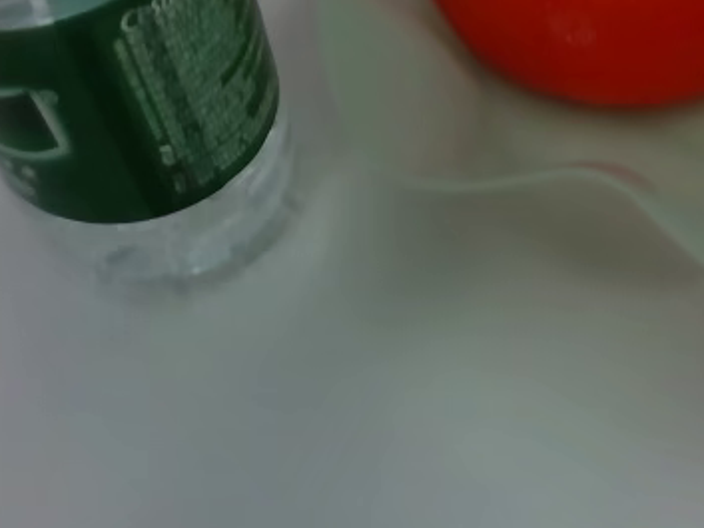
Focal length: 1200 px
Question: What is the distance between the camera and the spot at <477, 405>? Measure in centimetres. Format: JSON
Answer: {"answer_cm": 23.6}

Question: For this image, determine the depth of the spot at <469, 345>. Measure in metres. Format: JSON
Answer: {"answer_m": 0.243}

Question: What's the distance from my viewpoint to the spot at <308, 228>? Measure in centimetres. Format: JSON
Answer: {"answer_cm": 26.4}

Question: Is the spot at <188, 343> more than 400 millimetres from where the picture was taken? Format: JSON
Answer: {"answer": false}

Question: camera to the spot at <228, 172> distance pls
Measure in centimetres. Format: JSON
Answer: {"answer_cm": 23.6}

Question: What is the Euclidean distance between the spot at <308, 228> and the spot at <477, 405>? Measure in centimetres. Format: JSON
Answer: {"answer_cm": 5.7}

